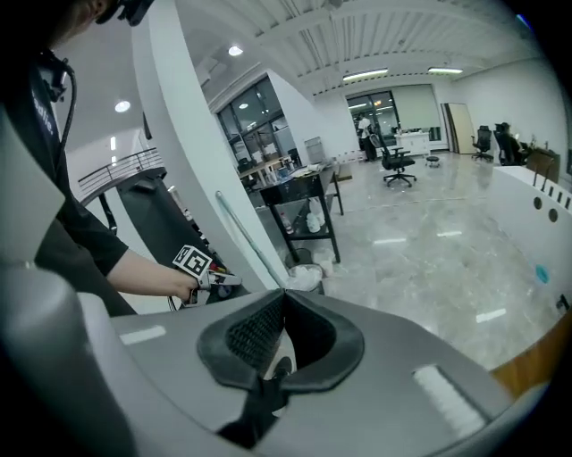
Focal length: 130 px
> What is the depth value of the handle at (x=244, y=232)? (Unit: metres) Answer in a sentence.
That's 0.56 metres.
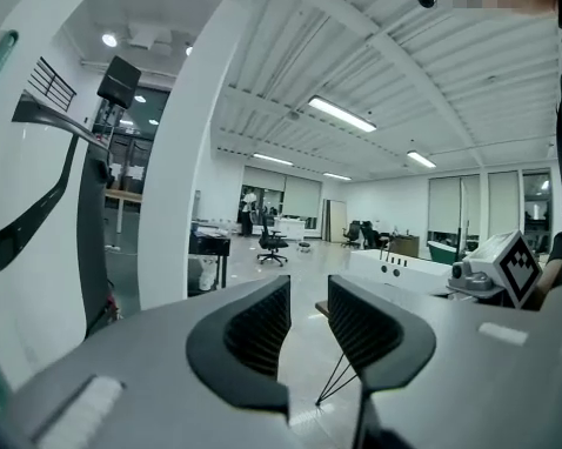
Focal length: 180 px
> What is the depth value of the surface at (x=338, y=352)? (Unit: metres) Answer in a sentence.
That's 1.37 metres.
